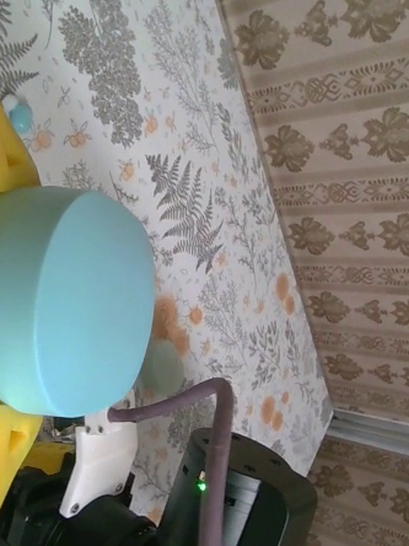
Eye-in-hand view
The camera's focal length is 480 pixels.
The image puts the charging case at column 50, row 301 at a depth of 2.6 inches.
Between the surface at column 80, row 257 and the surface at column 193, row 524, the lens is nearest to the surface at column 80, row 257.
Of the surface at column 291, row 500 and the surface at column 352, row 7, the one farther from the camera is the surface at column 352, row 7.
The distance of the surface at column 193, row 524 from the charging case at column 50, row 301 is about 8.0 inches.
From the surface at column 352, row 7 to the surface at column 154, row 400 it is 18.5 inches.
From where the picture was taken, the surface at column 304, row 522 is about 9.1 inches away.
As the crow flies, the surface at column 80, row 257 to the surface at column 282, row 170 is 25.5 inches.
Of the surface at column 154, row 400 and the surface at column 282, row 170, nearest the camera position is the surface at column 154, row 400.
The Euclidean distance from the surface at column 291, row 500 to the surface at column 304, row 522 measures 0.9 inches.
